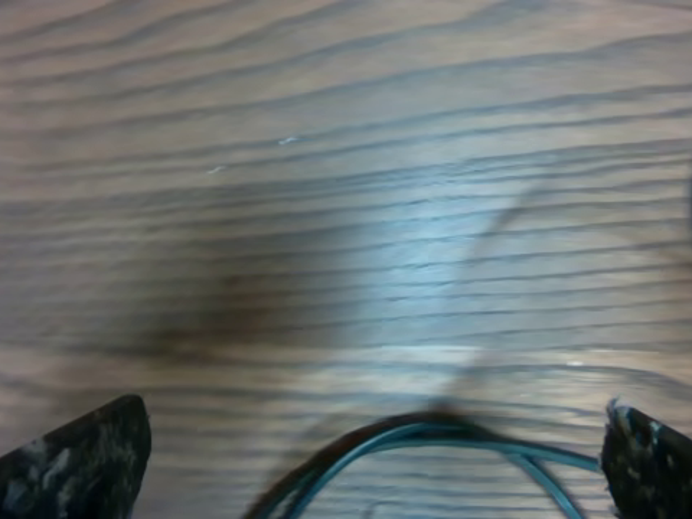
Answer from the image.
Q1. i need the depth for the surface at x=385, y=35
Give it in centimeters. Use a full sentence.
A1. The range from the camera to the surface at x=385, y=35 is 15.0cm.

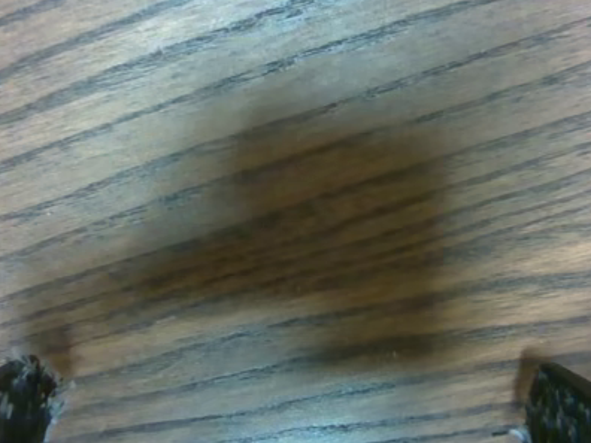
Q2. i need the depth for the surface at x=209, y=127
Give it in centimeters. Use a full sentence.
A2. The range from the camera to the surface at x=209, y=127 is 9.5cm.

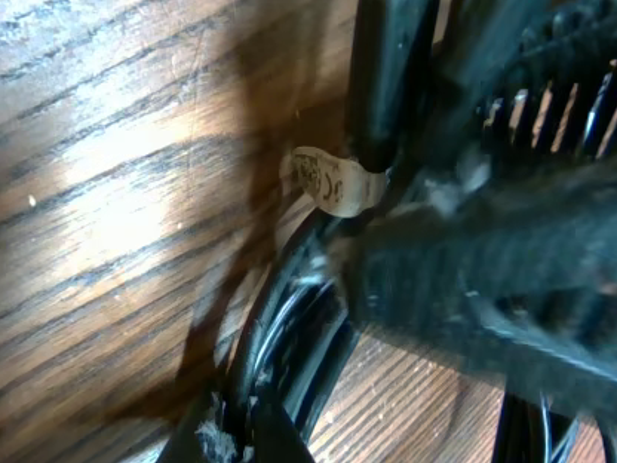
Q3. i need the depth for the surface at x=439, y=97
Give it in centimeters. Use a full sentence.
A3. The range from the camera to the surface at x=439, y=97 is 7.6cm.

